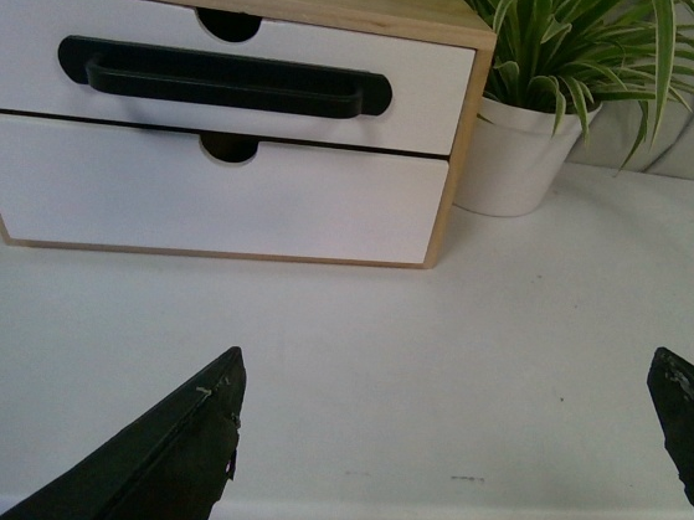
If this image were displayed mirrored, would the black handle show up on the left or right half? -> right
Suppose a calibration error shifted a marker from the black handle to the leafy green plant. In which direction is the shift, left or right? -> right
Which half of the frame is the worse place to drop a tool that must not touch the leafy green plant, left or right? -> right
